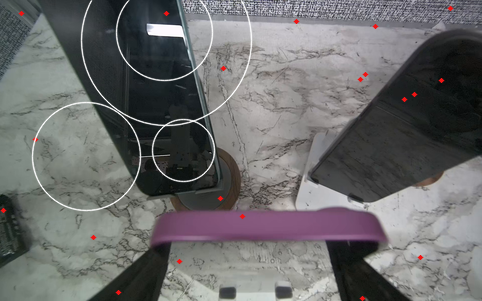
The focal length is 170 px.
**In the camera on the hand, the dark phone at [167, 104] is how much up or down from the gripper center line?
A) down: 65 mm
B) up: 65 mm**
B) up: 65 mm

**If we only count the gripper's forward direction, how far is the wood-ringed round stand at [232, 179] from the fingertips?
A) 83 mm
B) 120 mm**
B) 120 mm

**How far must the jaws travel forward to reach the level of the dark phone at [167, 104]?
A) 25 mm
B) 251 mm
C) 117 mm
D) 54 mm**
D) 54 mm

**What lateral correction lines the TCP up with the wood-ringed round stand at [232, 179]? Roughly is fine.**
Left: 18 mm.

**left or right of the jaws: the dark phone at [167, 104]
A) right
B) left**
B) left

